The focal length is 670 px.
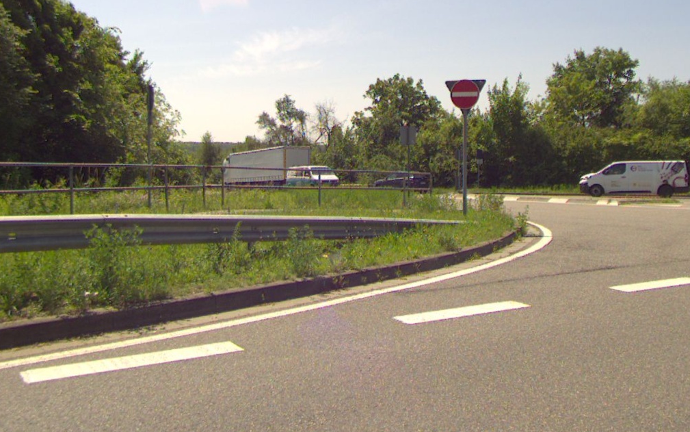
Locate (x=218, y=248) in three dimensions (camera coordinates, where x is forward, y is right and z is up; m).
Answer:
(7.41, -1.40, -0.34)

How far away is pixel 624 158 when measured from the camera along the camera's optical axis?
36.6 m

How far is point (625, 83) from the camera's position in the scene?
161 ft

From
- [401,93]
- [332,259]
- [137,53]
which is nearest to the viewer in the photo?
[332,259]

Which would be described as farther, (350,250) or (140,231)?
(350,250)

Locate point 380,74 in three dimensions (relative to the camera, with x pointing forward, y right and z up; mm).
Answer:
(62533, 3311, 12677)

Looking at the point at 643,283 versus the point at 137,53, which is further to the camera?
the point at 137,53

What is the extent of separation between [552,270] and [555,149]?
39.0 m

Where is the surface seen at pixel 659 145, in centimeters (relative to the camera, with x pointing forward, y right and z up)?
(4227, 1913, 421)

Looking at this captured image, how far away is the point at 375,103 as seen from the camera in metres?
59.4

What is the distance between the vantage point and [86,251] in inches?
239

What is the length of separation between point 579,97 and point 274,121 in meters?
34.8

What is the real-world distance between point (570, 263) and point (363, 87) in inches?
2136

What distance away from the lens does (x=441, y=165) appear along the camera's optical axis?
49697 mm

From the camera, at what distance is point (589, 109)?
183 ft

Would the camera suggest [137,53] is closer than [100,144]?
No

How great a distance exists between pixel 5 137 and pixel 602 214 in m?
18.4

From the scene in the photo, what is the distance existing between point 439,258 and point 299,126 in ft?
227

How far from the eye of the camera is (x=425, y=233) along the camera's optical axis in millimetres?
10018

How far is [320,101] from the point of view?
226 feet

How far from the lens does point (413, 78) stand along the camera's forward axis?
6126 centimetres

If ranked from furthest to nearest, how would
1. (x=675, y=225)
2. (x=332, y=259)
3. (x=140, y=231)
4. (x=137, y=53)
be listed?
(x=137, y=53), (x=675, y=225), (x=332, y=259), (x=140, y=231)

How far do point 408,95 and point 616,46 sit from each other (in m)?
18.3
